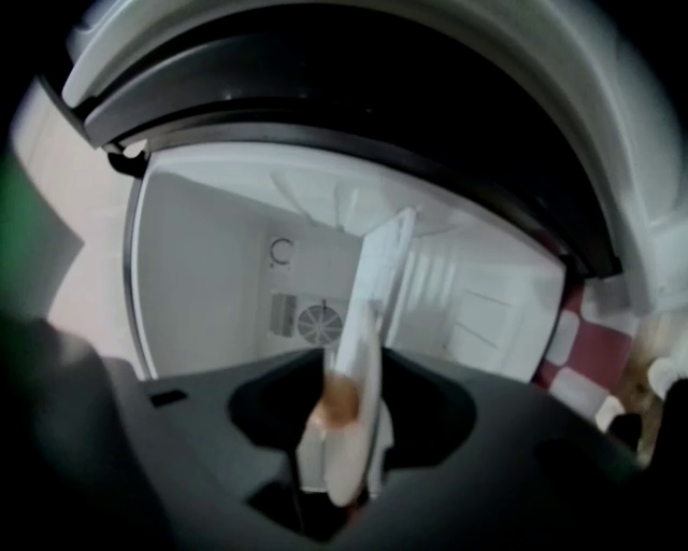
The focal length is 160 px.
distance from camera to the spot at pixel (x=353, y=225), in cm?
17.7 centimeters
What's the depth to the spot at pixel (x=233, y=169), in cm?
7.6 centimeters
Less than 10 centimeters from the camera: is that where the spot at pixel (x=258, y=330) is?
No
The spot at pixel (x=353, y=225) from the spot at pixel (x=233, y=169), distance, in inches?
5.0 inches
